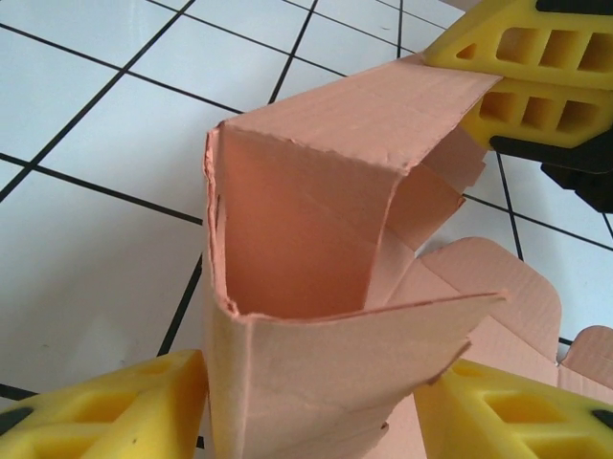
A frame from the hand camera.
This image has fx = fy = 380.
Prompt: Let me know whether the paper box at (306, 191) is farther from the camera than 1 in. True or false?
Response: True

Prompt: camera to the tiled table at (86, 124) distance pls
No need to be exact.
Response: 9 in

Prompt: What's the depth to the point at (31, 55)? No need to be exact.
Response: 9 in

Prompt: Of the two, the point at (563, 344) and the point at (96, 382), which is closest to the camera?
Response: The point at (96, 382)

